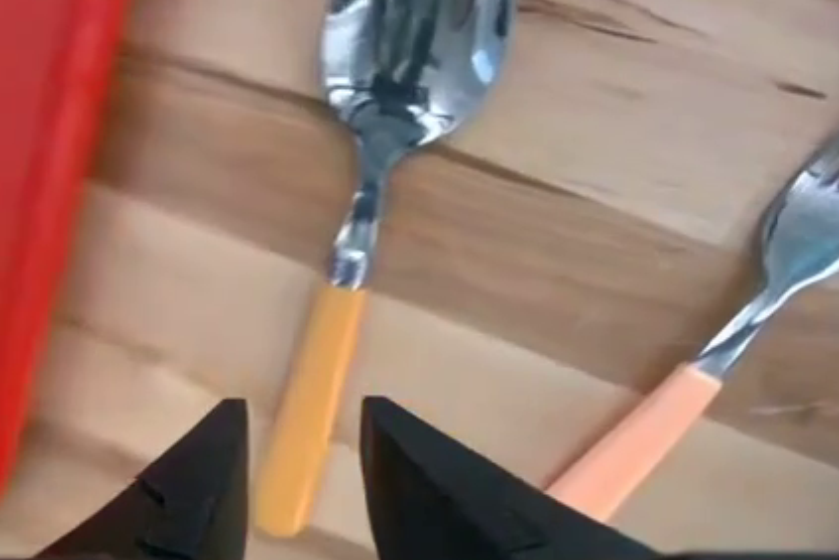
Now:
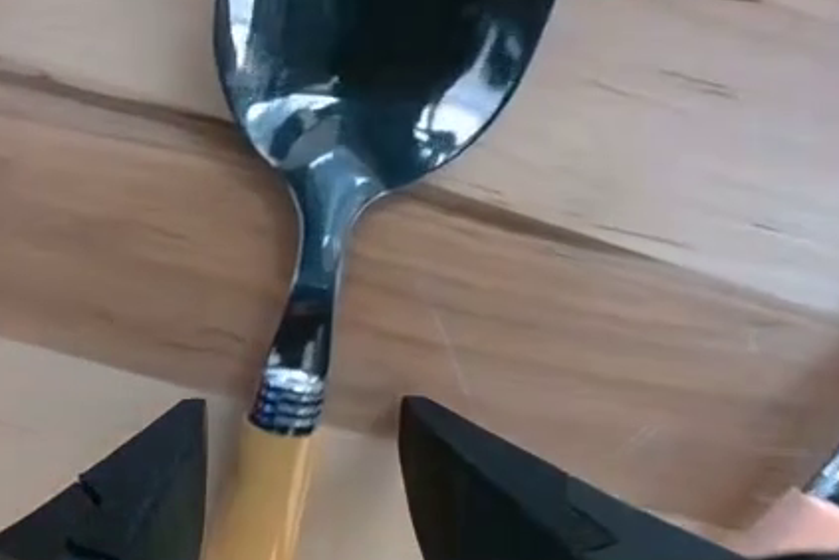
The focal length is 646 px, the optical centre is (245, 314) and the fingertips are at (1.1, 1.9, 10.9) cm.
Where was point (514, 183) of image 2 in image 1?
[502, 148]
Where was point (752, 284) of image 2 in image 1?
[662, 222]
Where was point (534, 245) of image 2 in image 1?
[515, 187]
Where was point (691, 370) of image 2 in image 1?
[617, 277]
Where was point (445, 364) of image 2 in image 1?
[452, 259]
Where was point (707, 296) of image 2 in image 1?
[631, 228]
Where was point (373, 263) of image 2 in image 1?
[409, 191]
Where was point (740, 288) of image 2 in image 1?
[654, 224]
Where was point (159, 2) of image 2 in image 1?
[289, 28]
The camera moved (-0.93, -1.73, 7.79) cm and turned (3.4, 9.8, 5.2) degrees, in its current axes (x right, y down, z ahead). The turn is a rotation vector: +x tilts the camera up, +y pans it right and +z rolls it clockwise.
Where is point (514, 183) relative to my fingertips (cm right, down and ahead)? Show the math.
Match in image 1: (502, 148)
Lens distortion: small
With the camera's turn undone = (502, 148) rotated by (-3.4, -9.8, -5.2) degrees = (366, 179)
Parallax in x = 366 − 514 = -148 px
Pixels from centre = 366 − 245 = 121 px
Depth = (focal length × move right − pixels from centre × move ahead) / parallax = (646 × (-0.93) − 121 × 7.79) / (-148) = (-600.78 − 942.59) / (-148) = -1543.37 / (-148) = 10.4 cm
Right of the camera = (x − centre x) × depth / focal length = (514 − 245) × 10.4 / 646 = 4.3 cm
Down from the camera = (y − centre y) × depth / focal length = (183 − 314) × 10.4 / 646 = -2.1 cm
From the fingertips = (right, down, depth) − fingertips = (4.3, -2.1, 10.4) − (1.1, 1.9, 10.9) = (3.2, -4.0, -0.5) cm
Would closing now pinch that exact spot? no
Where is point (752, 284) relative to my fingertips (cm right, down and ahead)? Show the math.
Match in image 1: (662, 222)
Lens distortion: small
With the camera's turn undone = (662, 222) rotated by (-3.4, -9.8, -5.2) degrees = (510, 238)
Parallax in x = 510 − 752 = -242 px
Pixels from centre = 510 − 245 = 265 px
Depth = (focal length × move right − pixels from centre × move ahead) / parallax = (646 × (-0.93) − 265 × 7.79) / (-242) = (-600.78 − 2064.35) / (-242) = -2665.13 / (-242) = 11.0 cm
Right of the camera ≈ 8.8 cm
Down from the camera ≈ -0.5 cm
From the fingertips = (right, down, depth) − fingertips = (8.8, -0.5, 11.0) − (1.1, 1.9, 10.9) = (7.7, -2.4, 0.1) cm
Would closing now pinch that exact spot? no
